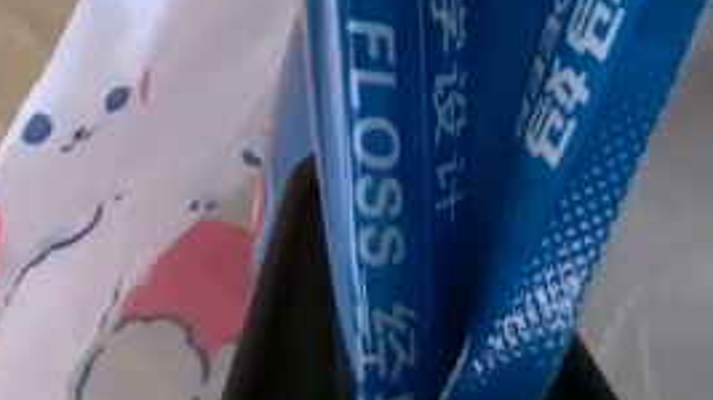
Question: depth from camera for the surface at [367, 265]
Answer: 3 inches

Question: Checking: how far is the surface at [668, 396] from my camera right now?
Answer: 8 inches

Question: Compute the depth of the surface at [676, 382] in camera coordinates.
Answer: 8 inches

